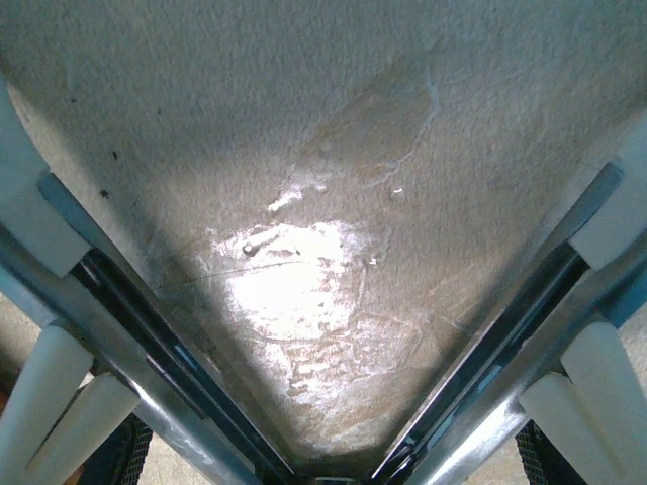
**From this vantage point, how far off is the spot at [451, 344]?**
90 mm.

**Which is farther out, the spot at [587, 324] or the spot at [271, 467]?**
The spot at [271, 467].

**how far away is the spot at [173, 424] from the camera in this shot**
80 mm.

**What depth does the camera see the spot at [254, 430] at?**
99 mm.

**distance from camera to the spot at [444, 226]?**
74 mm.

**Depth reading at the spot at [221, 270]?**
81 mm.

